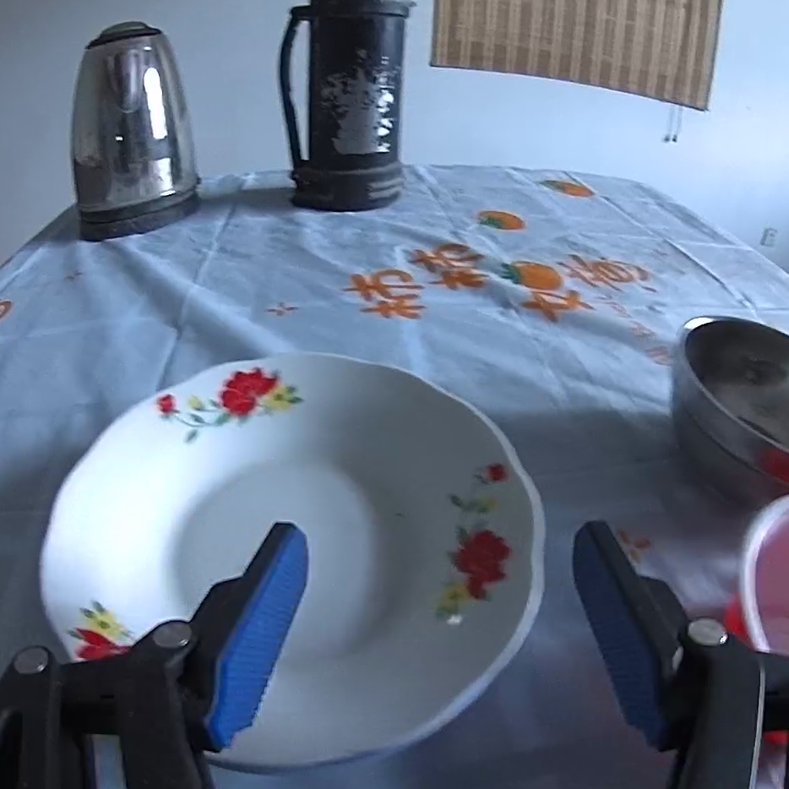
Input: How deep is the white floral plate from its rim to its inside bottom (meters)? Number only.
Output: 0.03
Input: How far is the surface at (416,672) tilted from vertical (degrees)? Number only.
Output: 54
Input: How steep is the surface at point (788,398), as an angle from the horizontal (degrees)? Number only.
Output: 26
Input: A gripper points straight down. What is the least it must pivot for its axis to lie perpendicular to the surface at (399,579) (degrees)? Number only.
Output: 21
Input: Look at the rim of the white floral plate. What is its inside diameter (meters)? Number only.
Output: 0.16
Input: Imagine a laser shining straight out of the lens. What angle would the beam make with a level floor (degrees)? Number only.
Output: 38
